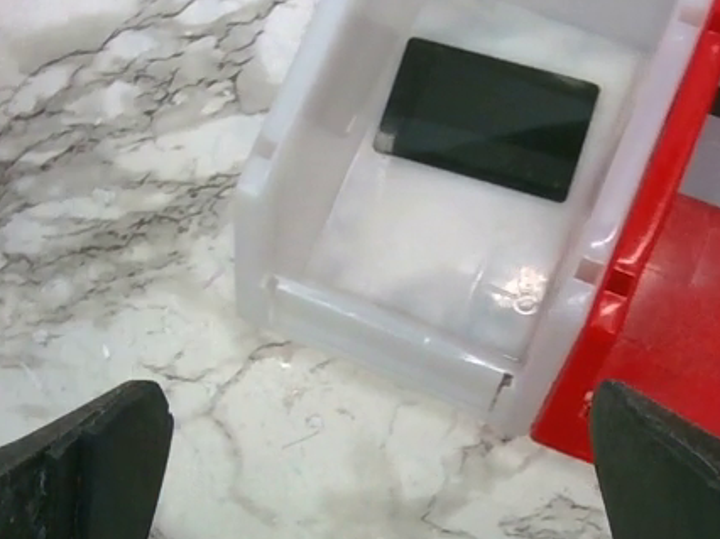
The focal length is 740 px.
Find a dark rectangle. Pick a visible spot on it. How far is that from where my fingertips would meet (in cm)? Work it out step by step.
Where the fingertips would meet: pixel (375, 398), depth ≈ 14.9 cm
Dark rectangle: pixel (484, 115), depth ≈ 31.2 cm
Forward = object depth − fingertip depth = 31.2 − 14.9 = 16.3 cm
Right of the fingertips ≈ 4.0 cm
Down from the fingertips ≈ -9.9 cm
Distance = √(forward² + right² + down²) = √(16.3² + 4.0² + (-9.9)²) = 19.5 cm
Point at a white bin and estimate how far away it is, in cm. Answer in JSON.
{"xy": [414, 267], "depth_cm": 31.0}
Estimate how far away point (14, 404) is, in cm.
32.3
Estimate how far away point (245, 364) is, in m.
0.314
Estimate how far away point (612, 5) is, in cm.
28.7
